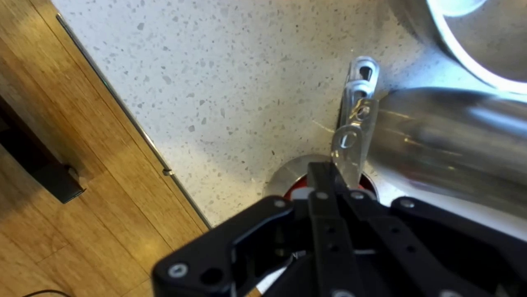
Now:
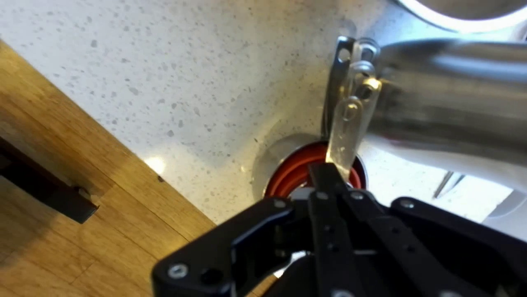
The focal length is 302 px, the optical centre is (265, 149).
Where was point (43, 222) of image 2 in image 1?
[25, 195]
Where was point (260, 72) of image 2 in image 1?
[292, 88]
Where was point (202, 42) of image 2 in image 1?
[243, 47]
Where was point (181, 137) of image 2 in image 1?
[201, 135]
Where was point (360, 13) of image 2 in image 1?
[399, 53]
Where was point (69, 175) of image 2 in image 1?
[63, 153]
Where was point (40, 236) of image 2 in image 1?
[18, 208]
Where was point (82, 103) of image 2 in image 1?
[114, 81]
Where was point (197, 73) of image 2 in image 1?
[232, 76]
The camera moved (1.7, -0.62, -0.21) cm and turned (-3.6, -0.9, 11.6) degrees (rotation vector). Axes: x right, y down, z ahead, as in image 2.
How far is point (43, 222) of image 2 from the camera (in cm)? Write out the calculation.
Match in image 1: (25, 195)
Lens distortion: small
Without the rotation = (25, 195) rotated by (3.6, 0.9, -11.6) degrees = (47, 221)
Parallax in x = 47 - 43 = 4 px, too small to triangulate
Estimated depth: about 111.9 cm
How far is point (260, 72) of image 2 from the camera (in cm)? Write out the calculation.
Match in image 1: (292, 88)
Lens distortion: small
Without the rotation = (292, 88) rotated by (3.6, 0.9, -11.6) degrees = (282, 63)
Parallax in x = 282 - 260 = 22 px
Pixels from centre = 282 - 265 = 17 px
Depth = (focal length * move right - pixels from centre * move ahead) / parallax = (302 * 1.7 - 17 * (-0.21)) / 22 = (513.4 - (-3.57)) / 22 = 516.97 / 22 = 23.5 cm
